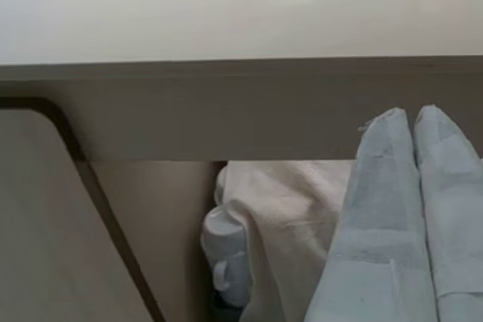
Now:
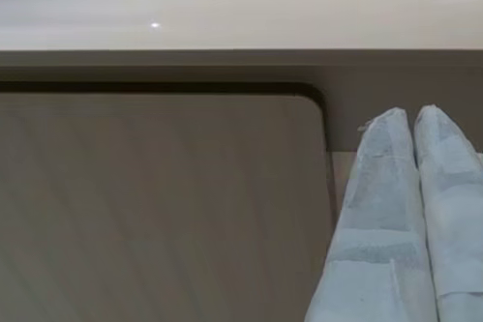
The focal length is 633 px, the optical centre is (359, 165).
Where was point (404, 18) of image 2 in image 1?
[130, 31]
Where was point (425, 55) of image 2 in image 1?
[134, 68]
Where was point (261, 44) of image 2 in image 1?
out of view
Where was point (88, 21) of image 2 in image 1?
out of view
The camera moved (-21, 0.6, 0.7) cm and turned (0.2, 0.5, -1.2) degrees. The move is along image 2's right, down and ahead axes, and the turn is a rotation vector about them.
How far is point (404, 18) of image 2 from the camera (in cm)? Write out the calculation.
Match in image 1: (130, 31)
Lens distortion: small
With the camera's turn undone = (130, 31) rotated by (-0.2, -0.5, 1.2) degrees = (127, 28)
Shift in x = 127 − 404 = -277 px
Pixels from centre = 127 − 359 = -232 px
Depth = (focal length × move right − pixels from centre × move ahead) / shift = (633 × (-21) − (-232) × 0.7) / (-277) = (-13293 − (-162.4)) / (-277) = -13130.6 / (-277) = 47.4 cm
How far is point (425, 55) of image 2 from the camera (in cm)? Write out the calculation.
Match in image 1: (134, 68)
Lens distortion: small
With the camera's turn undone = (134, 68) rotated by (-0.2, -0.5, 1.2) degrees = (130, 65)
Shift in x = 130 − 425 = -295 px
Pixels from centre = 130 − 359 = -229 px
Depth = (focal length × move right − pixels from centre × move ahead) / shift = (633 × (-21) − (-229) × 0.7) / (-295) = (-13293 − (-160.3)) / (-295) = -13132.7 / (-295) = 44.5 cm
